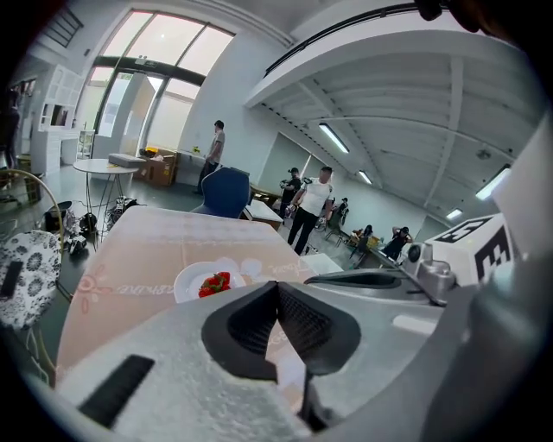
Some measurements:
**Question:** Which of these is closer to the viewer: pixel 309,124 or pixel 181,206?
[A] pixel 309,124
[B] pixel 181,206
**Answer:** B

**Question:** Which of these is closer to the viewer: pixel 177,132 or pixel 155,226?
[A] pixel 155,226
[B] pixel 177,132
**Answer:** A

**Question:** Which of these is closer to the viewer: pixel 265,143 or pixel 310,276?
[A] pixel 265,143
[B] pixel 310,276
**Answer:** B

